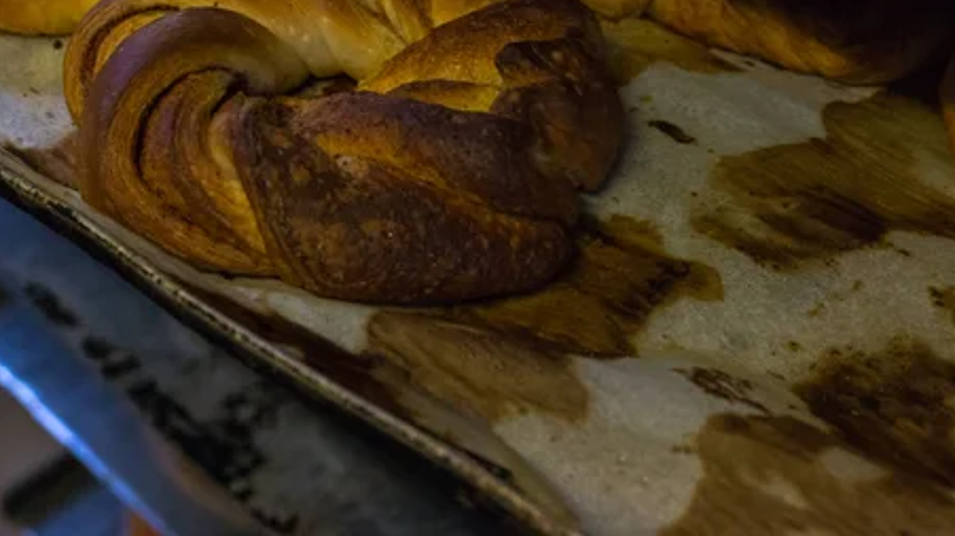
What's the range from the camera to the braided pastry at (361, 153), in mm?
552 millimetres.
